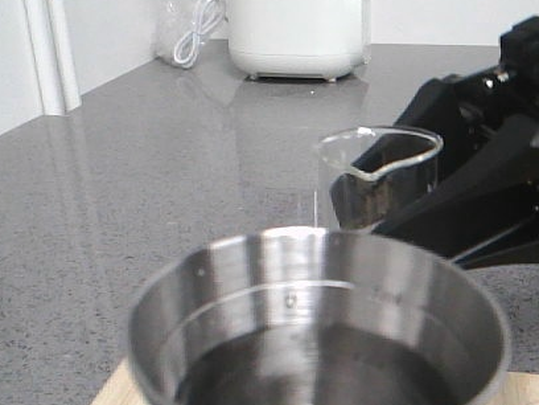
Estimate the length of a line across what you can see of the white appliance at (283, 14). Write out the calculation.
Actual span ≈ 20.5 cm
Endpoints: (229, 14), (369, 14)
Apparent span = 369 - 229 = 140 px
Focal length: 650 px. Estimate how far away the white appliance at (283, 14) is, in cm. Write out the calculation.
Distance = focal length × actual span / apparent span = 650 × 20.5 / 140 = 95.2 cm
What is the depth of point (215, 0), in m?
1.11
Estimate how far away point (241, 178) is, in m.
0.62
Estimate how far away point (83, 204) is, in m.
0.56
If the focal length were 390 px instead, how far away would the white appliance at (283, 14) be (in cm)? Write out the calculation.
Distance = focal length × actual span / apparent span = 390 × 20.5 / 140 = 57.1 cm
